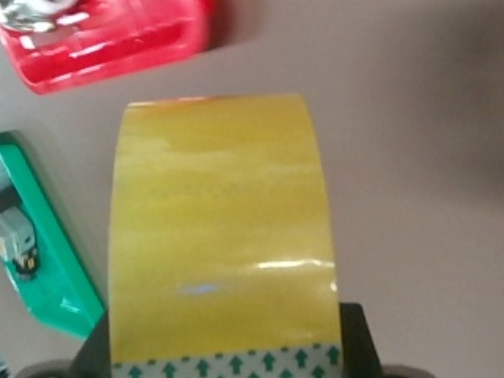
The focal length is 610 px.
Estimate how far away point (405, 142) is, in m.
0.368
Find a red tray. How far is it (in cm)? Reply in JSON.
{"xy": [136, 30], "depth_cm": 49.6}
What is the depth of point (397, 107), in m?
0.360
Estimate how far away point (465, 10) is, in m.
0.305
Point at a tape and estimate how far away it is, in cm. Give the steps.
Pixel: (222, 274)
Endpoints: (110, 300), (334, 286)
Apparent size = sqrt((334 - 110)^2 + (300 - 286)^2) = 224 px
Actual size: about 4.6 cm
Depth = focal length * actual size / apparent size = 610 * 4.6 / 224 = 12.5 cm
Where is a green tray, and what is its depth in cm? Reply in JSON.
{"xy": [62, 300], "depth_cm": 94.5}
